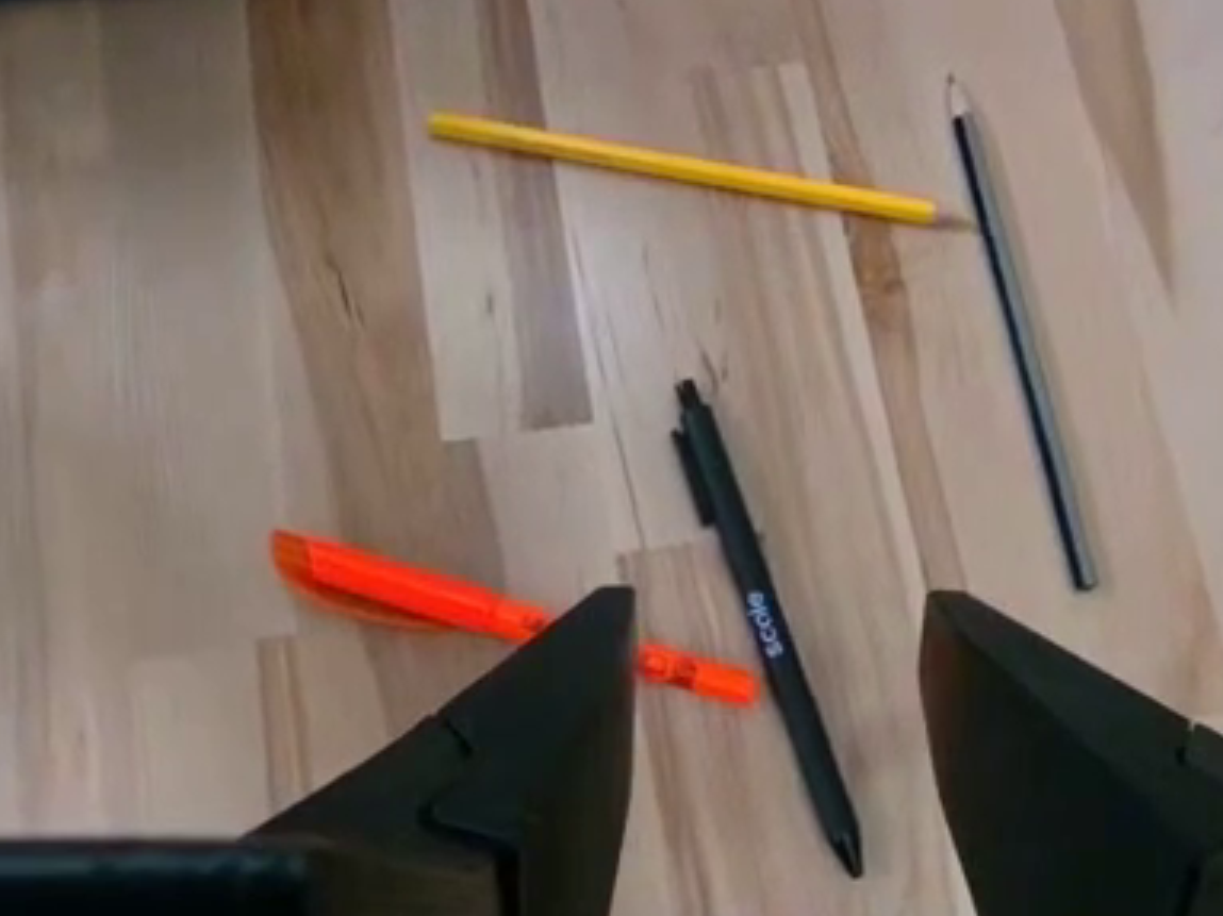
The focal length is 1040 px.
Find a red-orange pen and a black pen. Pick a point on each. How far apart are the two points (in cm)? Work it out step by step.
Red-orange pen: at (372, 585), depth: about 28.1 cm
Black pen: at (700, 442), depth: about 30.3 cm
Gap across the image: about 9.8 cm
Depth gap = 30.3 - 28.1 = 2.2 cm
Distance = sqrt(gap across the image^2 + depth gap^2) = sqrt(9.8^2 + 2.2^2) = 10.0 cm
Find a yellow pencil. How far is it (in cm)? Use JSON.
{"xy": [451, 129], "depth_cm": 31.9}
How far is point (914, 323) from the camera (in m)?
0.327
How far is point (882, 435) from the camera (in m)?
0.317
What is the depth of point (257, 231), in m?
0.308
